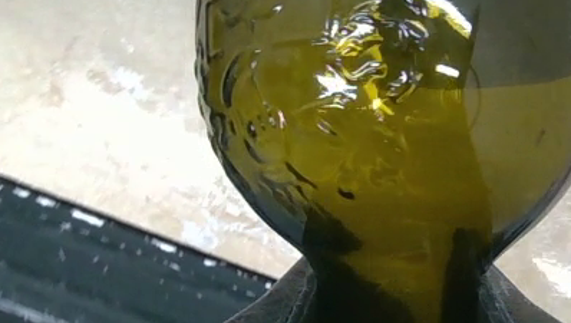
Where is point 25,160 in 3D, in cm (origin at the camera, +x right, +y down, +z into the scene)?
(-13.4, 0.0, 35.9)

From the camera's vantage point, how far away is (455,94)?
0.089 m

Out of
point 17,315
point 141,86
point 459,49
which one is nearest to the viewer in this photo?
point 459,49

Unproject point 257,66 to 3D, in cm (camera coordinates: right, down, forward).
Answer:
(-0.4, -1.5, 10.2)

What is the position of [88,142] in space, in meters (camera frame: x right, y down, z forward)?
(-0.100, -0.009, 0.350)

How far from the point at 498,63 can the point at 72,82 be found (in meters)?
0.295

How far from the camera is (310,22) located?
9.7 cm

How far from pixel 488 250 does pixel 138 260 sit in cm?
27.4

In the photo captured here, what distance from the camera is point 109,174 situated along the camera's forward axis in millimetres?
350

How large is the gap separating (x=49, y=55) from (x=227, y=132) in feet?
0.872

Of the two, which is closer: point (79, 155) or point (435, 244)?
point (435, 244)

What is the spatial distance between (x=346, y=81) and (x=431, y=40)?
0.014m

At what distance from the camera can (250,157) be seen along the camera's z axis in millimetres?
106

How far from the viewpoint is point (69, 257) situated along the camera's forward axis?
0.358 meters

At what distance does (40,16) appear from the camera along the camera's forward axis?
345 millimetres

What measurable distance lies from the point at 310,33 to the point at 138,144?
26.0 cm

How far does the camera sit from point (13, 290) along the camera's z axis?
365mm

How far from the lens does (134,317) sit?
1.159 feet

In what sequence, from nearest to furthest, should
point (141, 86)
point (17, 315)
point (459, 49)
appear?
point (459, 49), point (141, 86), point (17, 315)

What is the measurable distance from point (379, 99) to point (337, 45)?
1.0cm

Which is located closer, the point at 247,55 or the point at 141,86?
the point at 247,55

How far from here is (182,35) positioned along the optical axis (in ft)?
1.086

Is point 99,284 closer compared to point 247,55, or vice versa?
point 247,55
